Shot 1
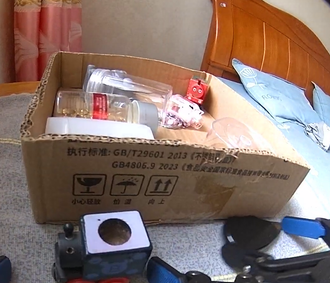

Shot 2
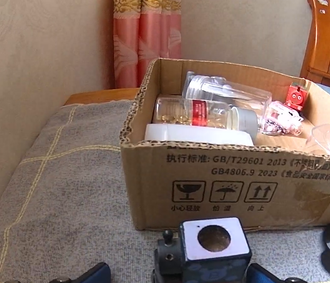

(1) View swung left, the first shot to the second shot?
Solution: yes
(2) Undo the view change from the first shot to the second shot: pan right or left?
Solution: right
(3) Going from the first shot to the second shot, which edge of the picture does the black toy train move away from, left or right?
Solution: left
